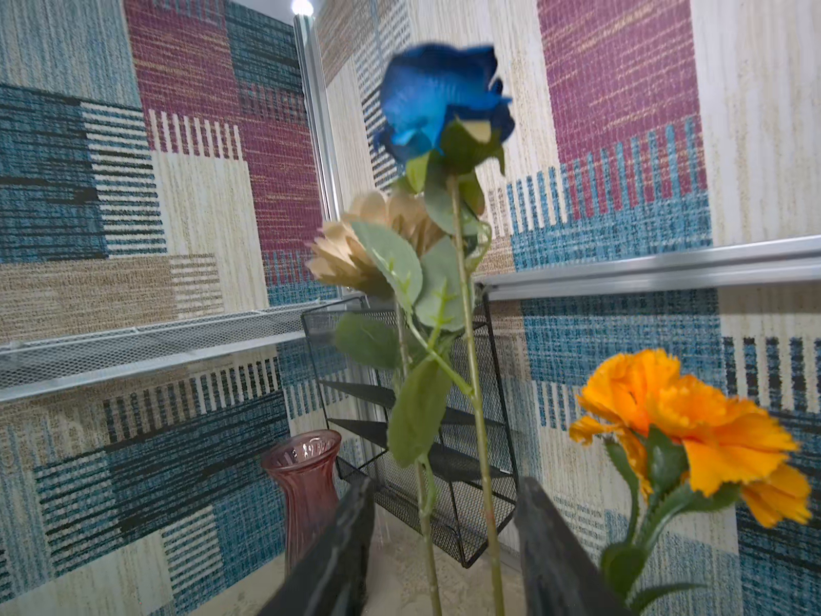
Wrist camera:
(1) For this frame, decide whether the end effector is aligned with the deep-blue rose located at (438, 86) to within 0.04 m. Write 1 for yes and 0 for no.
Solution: 0
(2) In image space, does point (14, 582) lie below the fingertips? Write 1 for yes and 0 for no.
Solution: 1.
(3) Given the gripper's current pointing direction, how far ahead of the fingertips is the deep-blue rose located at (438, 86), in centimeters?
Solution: Approximately 11.0 cm.
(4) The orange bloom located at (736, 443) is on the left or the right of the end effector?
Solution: The orange bloom located at (736, 443)? right.
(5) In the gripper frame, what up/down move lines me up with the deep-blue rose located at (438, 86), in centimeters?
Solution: You'd move 9.8 cm up.
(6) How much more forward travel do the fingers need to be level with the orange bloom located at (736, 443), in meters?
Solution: Approx. 0.019 m.
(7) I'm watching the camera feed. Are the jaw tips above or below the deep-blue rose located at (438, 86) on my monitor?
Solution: The jaw tips appear below the deep-blue rose located at (438, 86) in the picture.
